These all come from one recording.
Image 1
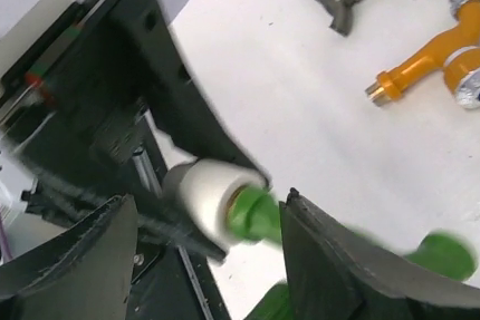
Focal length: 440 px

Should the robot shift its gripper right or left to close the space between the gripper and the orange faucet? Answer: Right.
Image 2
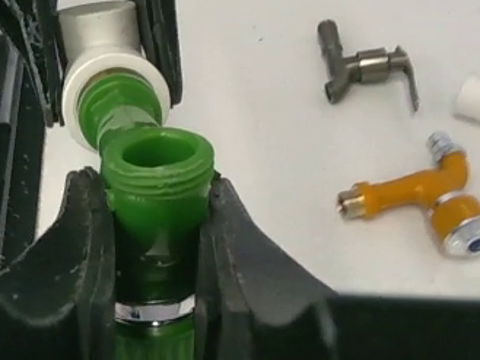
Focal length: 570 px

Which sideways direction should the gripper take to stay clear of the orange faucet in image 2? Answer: Left.
